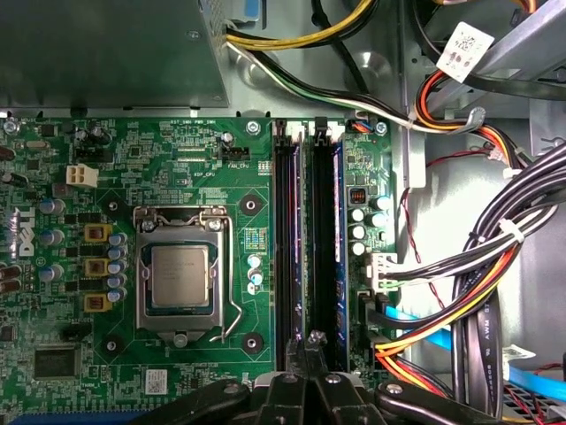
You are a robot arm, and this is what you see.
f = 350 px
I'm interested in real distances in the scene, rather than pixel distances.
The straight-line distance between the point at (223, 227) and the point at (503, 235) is 13.3 centimetres.
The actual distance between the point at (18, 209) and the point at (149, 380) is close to 11.8 centimetres.
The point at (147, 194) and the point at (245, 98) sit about 8.0 centimetres from each other.
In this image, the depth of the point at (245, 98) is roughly 20.8 centimetres.
